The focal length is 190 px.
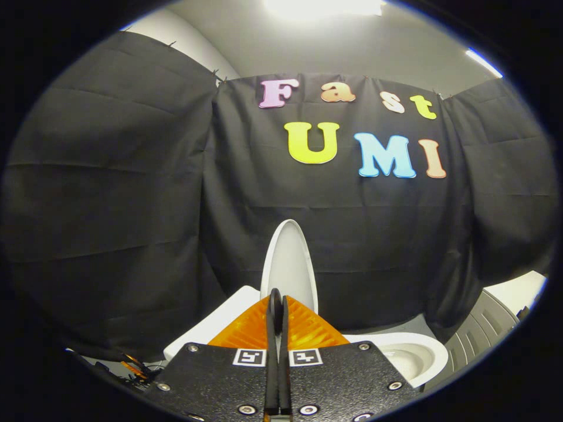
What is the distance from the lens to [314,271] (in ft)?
3.193

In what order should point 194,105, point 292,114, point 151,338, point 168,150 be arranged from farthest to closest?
1. point 292,114
2. point 194,105
3. point 168,150
4. point 151,338

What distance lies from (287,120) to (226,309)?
1168mm

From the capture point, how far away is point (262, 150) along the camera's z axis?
3.470 feet

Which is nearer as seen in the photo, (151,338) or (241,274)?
(151,338)

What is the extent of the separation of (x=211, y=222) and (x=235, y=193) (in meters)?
0.224

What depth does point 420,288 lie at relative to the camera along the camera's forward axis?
35.41 inches

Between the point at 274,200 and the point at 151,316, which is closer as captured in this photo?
the point at 151,316

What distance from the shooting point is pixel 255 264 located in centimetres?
100.7

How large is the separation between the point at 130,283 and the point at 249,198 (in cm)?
76.6

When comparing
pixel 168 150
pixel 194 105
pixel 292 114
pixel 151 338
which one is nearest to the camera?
pixel 151 338

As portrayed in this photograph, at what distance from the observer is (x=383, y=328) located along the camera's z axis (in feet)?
3.076

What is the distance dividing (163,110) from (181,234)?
28.93 inches

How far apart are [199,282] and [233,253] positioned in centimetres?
27.1

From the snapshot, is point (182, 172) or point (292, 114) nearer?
point (182, 172)

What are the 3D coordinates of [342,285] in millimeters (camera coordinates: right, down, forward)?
(339, 467, 949)

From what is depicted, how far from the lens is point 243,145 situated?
1.060 metres

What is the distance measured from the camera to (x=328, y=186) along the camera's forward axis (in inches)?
39.38

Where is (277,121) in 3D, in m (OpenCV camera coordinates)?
(-0.028, -0.644, 1.085)

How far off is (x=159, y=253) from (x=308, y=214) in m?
0.760

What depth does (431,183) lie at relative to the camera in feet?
2.902

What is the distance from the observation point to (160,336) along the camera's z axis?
54.1 centimetres

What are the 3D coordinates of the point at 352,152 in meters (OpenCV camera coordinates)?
(0.403, -0.388, 0.995)
